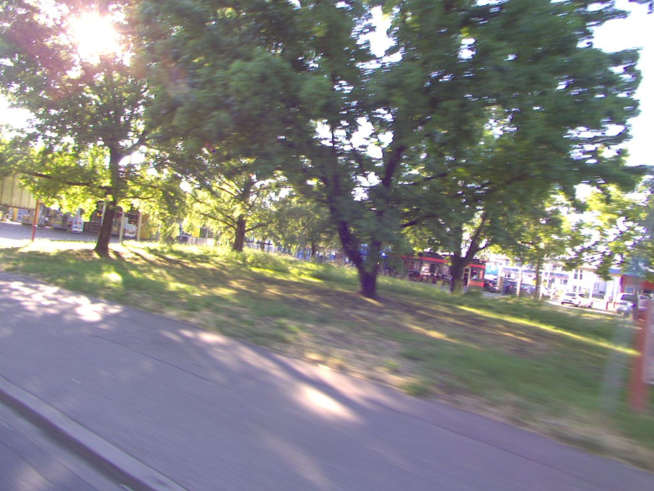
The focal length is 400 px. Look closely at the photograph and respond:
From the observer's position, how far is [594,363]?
24.2 feet

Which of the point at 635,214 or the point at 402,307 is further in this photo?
the point at 635,214

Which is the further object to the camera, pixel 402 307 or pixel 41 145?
pixel 41 145

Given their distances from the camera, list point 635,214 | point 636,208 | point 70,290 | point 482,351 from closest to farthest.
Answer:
point 482,351
point 70,290
point 635,214
point 636,208

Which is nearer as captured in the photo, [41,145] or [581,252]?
[41,145]

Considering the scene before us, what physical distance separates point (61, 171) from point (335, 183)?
40.3 ft

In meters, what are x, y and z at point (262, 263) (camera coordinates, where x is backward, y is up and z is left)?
(-19.52, -0.84, 3.15)

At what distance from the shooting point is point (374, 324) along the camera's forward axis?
26.5 feet

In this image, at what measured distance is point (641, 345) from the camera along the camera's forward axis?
4697mm

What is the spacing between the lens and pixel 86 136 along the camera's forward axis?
1264 centimetres

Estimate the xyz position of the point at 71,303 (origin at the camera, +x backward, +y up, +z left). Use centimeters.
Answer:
(-696, -99, 452)

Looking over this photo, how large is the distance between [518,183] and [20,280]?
1184cm

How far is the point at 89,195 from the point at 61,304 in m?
13.8

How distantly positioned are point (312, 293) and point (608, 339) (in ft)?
28.7

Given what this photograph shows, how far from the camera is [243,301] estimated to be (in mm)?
8736

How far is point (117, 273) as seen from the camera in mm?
10538

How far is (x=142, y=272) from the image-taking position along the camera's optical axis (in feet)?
39.9

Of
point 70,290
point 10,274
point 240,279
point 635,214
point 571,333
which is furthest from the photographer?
point 635,214

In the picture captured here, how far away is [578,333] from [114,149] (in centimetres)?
1726

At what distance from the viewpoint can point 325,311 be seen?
898 cm

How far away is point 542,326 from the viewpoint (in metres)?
11.4

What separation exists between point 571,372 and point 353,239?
237 inches

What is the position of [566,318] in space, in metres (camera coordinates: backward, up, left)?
(-13.52, -2.32, -7.90)
